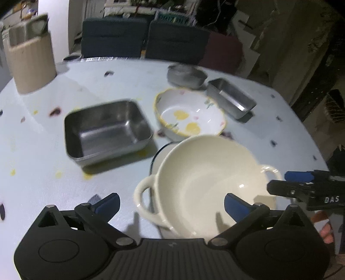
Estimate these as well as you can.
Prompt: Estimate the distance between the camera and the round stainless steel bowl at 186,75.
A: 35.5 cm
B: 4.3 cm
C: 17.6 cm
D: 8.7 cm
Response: A: 35.5 cm

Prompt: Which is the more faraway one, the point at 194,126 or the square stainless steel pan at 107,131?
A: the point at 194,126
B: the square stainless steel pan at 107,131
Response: A: the point at 194,126

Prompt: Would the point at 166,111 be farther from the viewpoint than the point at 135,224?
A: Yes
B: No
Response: A: Yes

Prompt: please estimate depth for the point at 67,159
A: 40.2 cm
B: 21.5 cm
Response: B: 21.5 cm

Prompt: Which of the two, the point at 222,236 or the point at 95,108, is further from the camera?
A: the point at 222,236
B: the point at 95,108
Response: B: the point at 95,108

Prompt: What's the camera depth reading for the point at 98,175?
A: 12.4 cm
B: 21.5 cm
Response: B: 21.5 cm

